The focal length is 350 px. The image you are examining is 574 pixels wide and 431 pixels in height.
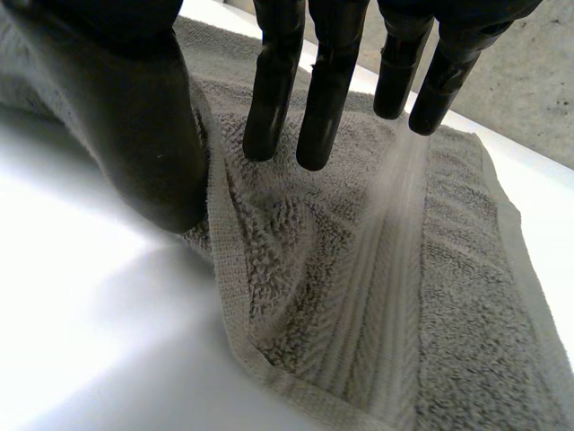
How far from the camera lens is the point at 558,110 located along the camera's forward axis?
0.53 m

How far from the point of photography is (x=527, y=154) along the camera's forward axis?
527mm

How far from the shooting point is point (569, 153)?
0.53 m

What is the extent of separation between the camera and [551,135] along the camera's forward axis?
1.779ft

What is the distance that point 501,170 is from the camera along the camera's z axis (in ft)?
1.40

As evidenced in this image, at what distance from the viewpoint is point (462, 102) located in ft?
2.01

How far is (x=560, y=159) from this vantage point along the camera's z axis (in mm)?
542

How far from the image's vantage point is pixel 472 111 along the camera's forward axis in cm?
60.4
